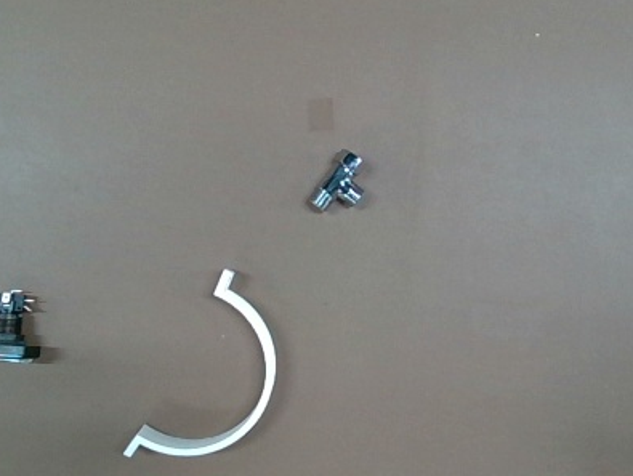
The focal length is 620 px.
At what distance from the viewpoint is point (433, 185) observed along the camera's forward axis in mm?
585

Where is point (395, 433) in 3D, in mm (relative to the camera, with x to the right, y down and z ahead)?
(75, 187, 582)

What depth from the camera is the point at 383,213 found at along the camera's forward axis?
0.585 metres

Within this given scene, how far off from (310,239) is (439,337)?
0.505ft

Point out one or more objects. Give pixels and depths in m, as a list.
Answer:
- white curved strip (270,369): 0.573 m
- metal fitting (338,185): 0.568 m

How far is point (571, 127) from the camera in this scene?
0.586m

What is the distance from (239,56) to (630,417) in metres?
0.507

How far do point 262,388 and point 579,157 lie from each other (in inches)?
14.63

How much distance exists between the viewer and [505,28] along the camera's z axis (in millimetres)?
587

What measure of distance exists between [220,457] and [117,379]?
0.401 ft

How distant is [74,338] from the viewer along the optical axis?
583mm

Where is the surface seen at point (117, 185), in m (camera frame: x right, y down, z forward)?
(-0.184, -0.048, 0.585)

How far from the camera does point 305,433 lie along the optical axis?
0.582 metres

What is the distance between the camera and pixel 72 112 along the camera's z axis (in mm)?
586

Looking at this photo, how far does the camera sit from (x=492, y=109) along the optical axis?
0.586 metres
